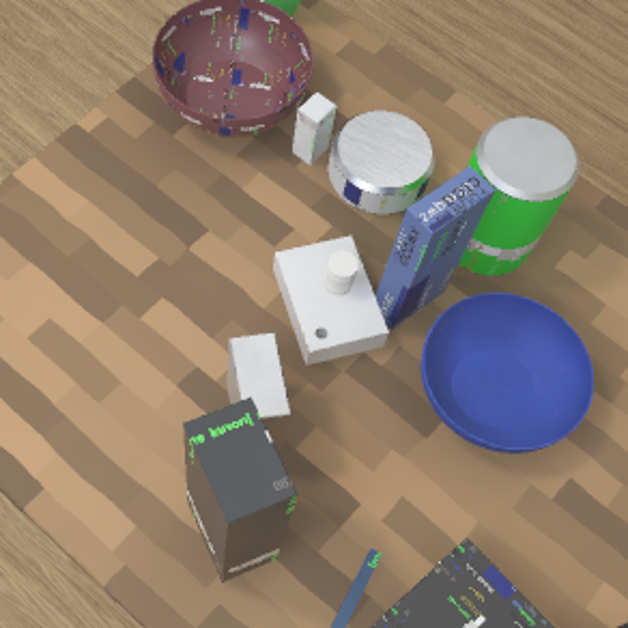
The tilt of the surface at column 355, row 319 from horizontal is 0 deg.
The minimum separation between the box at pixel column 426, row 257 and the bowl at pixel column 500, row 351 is 2.2cm.
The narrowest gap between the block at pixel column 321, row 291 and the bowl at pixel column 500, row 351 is 2.8cm.
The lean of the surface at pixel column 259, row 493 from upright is 90 deg.
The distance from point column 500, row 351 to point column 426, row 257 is 12.8cm.
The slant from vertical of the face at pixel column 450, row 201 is 89 deg.
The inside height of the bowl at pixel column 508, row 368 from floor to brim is 3.6cm.
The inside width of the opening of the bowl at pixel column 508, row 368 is 12.2cm.
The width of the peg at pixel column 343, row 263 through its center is 2.2cm.
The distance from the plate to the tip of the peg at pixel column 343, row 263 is 2.8cm.
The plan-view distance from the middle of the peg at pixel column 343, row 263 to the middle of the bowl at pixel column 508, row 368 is 14.1cm.
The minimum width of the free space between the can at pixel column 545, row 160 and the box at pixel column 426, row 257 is 2.4cm.
